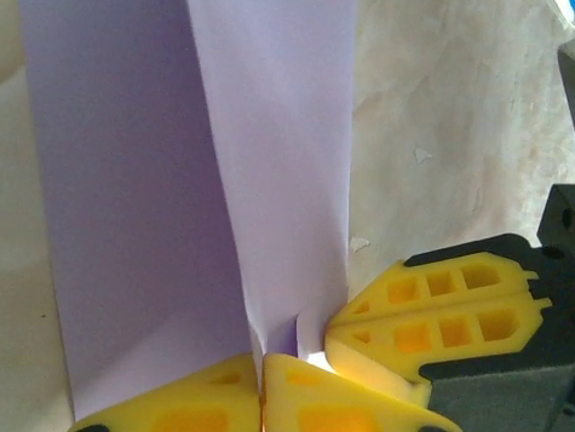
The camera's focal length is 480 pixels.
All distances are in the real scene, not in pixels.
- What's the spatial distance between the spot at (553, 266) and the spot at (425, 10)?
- It comes to 0.101 metres.
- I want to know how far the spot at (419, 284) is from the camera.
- 0.156 metres or so.
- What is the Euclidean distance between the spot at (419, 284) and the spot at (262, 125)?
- It's about 0.075 metres.
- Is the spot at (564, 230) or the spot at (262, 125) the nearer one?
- The spot at (262, 125) is nearer.
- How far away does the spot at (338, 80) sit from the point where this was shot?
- Depth: 0.144 metres.
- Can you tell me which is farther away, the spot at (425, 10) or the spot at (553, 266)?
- It would be the spot at (425, 10).
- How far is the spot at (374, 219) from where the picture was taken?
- Around 0.175 metres.
